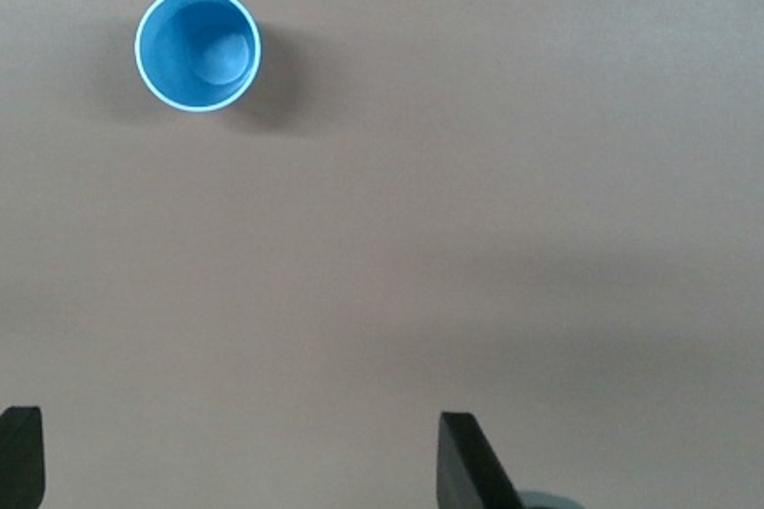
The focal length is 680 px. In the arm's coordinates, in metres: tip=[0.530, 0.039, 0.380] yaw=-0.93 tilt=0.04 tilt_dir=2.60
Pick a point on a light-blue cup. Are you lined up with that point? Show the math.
Light-blue cup: pixel (200, 37)
Going straight down, the gripper lands at: (290, 191)
Error right in the picture ≈ -0.068 m
Error up in the picture ≈ 0.122 m
Picture right, in the arm's axes = (cos(yaw), sin(yaw)) = (cos(-0.93), sin(-0.93)) = (0.598, -0.802)
Picture up, in the arm's axes = (-sin(yaw), cos(yaw)) = (0.802, 0.598)
Move = error right × picture right + error up × picture up = -0.068 × (0.598, -0.802) + 0.122 × (0.802, 0.598) = (0.057, 0.127) m
Goal = tip + move = (0.530, 0.039) + (0.057, 0.127) = (0.587, 0.166) m
Length of the move = √(0.057² + 0.127²) = 0.139 m
Lined up (within 0.02 m)? 0.139 ≥ 0.02, so no
